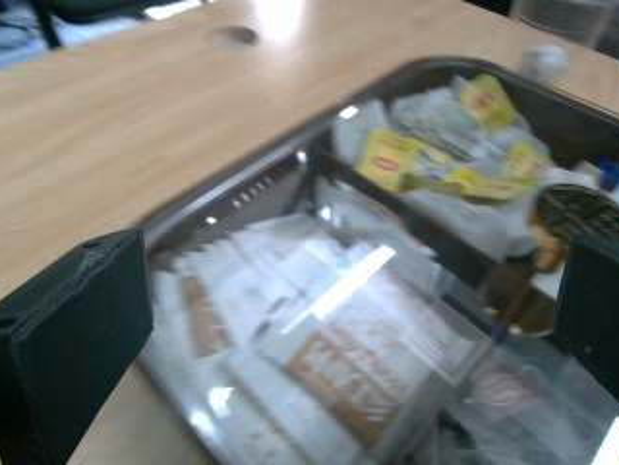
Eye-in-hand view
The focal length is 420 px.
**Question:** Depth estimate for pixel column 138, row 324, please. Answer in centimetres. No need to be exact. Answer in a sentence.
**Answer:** Pixel column 138, row 324 has a depth from the camera of 8 cm.

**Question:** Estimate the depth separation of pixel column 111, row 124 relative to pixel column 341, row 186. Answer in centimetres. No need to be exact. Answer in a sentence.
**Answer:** How much farther pixel column 111, row 124 is than pixel column 341, row 186 from the camera: 11 cm.

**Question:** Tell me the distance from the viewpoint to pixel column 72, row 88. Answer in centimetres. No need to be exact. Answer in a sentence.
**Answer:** The camera is separated from pixel column 72, row 88 by 34 cm.

